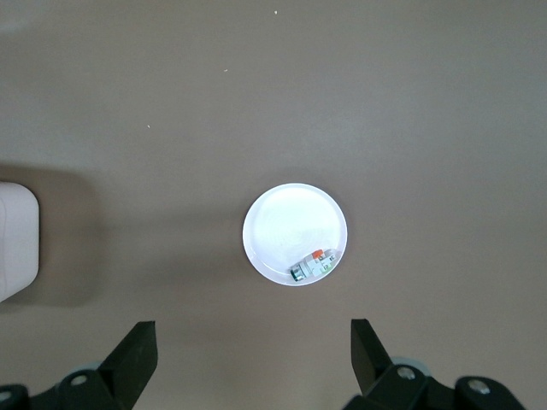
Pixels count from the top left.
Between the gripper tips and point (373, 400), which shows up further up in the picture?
the gripper tips
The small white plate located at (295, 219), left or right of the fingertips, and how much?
0.050 meters right
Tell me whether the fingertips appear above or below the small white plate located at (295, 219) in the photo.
below
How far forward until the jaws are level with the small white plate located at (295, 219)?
0.431 meters
